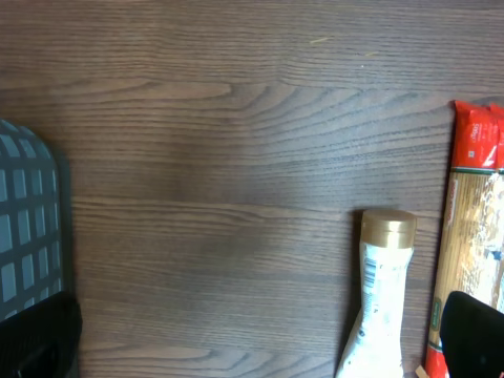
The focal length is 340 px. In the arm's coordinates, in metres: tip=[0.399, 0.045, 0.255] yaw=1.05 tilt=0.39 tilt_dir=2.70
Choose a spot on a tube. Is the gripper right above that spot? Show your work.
Tube: at (372, 353)
Where the gripper would land: (263, 206)
Gap right in the image ≈ 0.107 m
Gap up in the image ≈ -0.134 m
Image right, in the arm's axes = (cos(yaw), sin(yaw)) = (cos(1.05), sin(1.05)) = (0.498, 0.867)
Image up, in the arm's axes = (-sin(yaw), cos(yaw)) = (-0.867, 0.498)
Move = gap right * image right + gap up * image up = 0.107 * (0.498, 0.867) + (-0.134) * (-0.867, 0.498) = (0.169, 0.026) m
Target = tip + move = (0.399, 0.045) + (0.169, 0.026) = (0.568, 0.071) m
Length of the move = sqrt(0.169^2 + 0.026^2) = 0.171 m
Lined up (within 0.02 m)? 0.171 >= 0.02, so no
